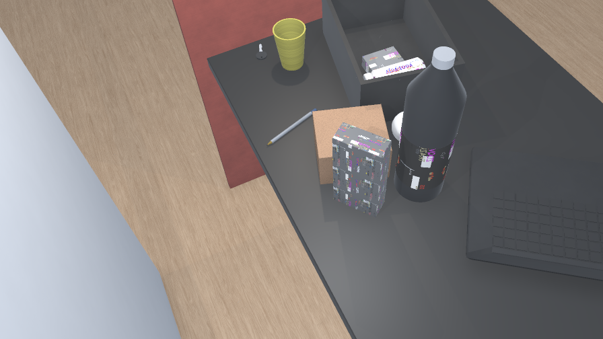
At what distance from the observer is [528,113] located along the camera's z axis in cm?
106.1

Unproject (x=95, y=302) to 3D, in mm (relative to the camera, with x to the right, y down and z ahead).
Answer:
(-328, 212, 852)

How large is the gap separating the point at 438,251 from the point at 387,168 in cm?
16.9

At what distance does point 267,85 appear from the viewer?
1.151 meters

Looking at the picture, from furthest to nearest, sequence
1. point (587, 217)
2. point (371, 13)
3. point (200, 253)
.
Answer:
1. point (200, 253)
2. point (371, 13)
3. point (587, 217)

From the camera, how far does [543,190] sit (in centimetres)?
94.1

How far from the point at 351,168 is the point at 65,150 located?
0.618 meters

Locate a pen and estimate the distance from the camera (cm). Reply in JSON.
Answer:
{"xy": [291, 127], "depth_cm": 106.9}

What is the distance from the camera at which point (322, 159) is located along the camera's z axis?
0.929 m

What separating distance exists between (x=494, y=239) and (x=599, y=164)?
264 mm

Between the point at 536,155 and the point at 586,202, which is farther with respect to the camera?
the point at 536,155

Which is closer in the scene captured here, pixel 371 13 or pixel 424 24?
pixel 424 24

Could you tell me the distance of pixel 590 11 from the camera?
2.462 m

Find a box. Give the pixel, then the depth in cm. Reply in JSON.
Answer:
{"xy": [360, 168], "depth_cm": 85.1}

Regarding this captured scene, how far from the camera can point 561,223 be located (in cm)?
90.0

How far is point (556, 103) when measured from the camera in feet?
3.512

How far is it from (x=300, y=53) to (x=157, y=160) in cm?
114.3

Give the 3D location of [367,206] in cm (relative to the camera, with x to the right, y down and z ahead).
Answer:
(11.5, 6.4, 92.7)

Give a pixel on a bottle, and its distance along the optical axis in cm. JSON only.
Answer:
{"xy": [429, 128], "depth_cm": 79.2}

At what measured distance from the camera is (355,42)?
3.969ft

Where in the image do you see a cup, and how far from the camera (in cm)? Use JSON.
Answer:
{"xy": [290, 47], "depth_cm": 110.8}
